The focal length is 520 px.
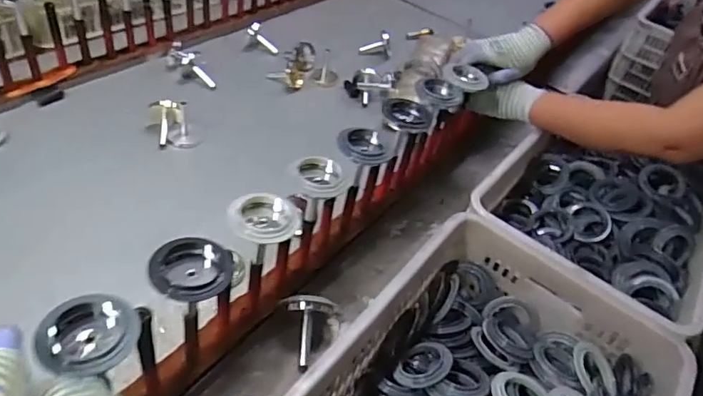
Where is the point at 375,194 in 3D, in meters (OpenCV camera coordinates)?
(0.039, -0.006, 0.863)

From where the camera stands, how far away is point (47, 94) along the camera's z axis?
95.0cm

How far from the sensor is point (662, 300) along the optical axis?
29.07 inches

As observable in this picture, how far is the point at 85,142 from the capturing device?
0.897m

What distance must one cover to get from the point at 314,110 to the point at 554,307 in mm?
589

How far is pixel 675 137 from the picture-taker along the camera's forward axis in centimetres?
77.2

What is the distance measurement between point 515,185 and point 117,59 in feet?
2.681

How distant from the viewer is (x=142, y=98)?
0.972 meters

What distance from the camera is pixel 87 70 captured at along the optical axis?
3.256 ft

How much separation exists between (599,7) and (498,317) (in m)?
0.593

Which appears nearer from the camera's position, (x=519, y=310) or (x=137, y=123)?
(x=519, y=310)

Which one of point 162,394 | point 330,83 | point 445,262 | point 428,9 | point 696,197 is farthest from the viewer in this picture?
point 428,9

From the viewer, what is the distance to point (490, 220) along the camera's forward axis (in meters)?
0.751

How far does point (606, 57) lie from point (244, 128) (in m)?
1.065

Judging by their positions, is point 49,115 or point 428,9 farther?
point 428,9

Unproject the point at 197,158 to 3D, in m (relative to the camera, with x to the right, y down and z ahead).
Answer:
(-0.276, -0.072, 0.938)

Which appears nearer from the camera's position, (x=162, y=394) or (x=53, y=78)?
(x=162, y=394)

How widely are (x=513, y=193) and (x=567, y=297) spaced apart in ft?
0.939

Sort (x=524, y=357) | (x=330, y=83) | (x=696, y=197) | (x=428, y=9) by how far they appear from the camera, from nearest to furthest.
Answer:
(x=524, y=357), (x=696, y=197), (x=330, y=83), (x=428, y=9)

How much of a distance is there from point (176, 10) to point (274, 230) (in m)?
0.817

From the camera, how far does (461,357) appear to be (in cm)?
72.3

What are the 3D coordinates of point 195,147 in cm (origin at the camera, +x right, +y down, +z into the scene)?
(-27.9, -9.1, 93.9)

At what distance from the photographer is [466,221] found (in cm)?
75.0
